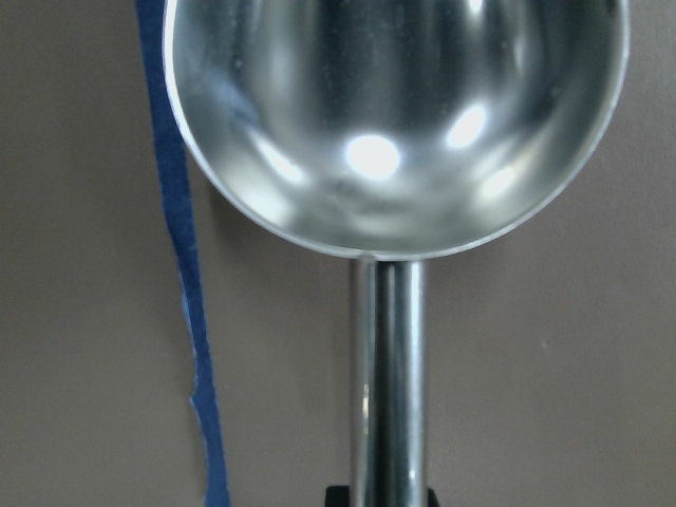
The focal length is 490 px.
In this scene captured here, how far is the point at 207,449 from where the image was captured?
18.2 cm

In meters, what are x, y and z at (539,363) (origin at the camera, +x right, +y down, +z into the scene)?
(0.071, 0.040, 0.174)

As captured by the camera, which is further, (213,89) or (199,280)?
(199,280)

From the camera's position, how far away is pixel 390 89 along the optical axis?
0.453ft

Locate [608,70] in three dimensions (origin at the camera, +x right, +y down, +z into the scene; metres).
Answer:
(0.065, -0.044, 0.118)

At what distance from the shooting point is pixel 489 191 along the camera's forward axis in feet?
0.42

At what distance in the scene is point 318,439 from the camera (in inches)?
7.13

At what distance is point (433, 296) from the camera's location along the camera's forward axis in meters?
0.17

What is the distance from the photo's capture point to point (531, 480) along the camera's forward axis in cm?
18.5

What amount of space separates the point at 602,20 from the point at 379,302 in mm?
87

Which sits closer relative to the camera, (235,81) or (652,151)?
(235,81)

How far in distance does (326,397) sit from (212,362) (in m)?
0.04

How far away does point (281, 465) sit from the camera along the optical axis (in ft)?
0.60

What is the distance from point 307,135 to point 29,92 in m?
0.09

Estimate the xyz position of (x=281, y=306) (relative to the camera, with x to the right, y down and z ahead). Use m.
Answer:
(-0.020, 0.019, 0.169)

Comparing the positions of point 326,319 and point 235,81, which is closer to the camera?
point 235,81

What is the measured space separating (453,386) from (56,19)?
17.7 cm

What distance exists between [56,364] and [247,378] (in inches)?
2.70

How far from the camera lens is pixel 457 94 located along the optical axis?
0.14 m

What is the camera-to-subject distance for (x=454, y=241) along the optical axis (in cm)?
11.9

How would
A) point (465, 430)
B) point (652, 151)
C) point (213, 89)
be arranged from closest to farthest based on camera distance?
point (213, 89) < point (652, 151) < point (465, 430)

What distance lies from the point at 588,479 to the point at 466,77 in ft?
0.51

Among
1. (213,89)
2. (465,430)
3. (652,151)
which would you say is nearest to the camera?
(213,89)
